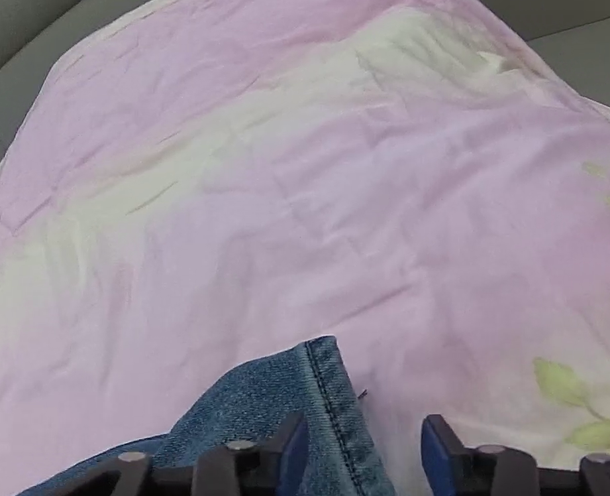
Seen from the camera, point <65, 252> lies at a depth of 52.1 centimetres.
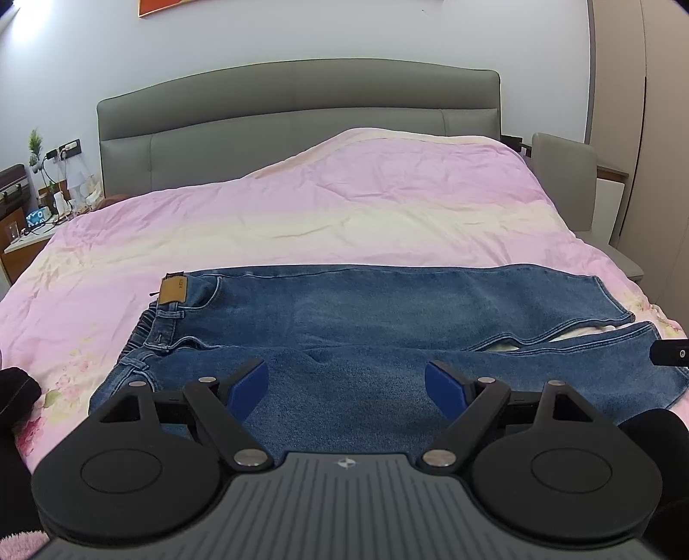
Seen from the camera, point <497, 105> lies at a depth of 121.0 centimetres.
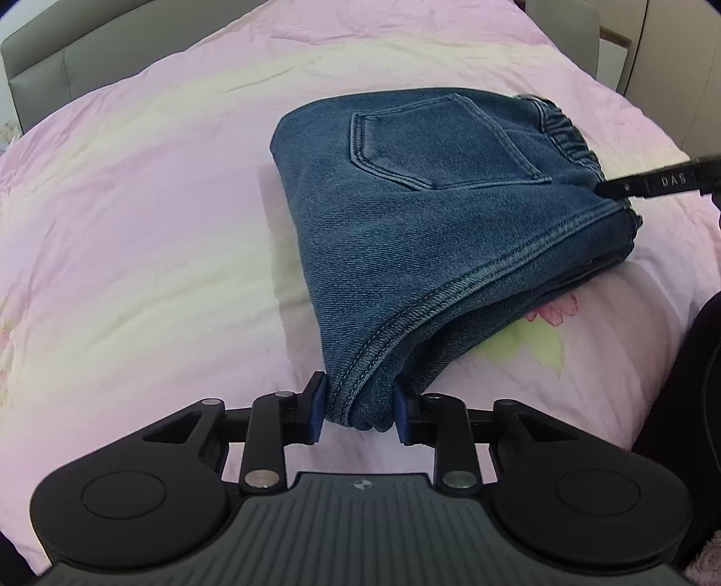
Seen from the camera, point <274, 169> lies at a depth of 31.5 centimetres.
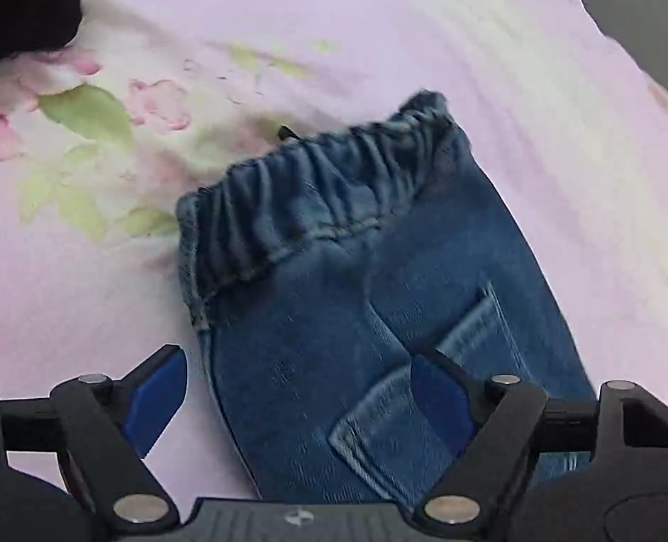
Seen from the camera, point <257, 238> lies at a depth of 20.6 centimetres.
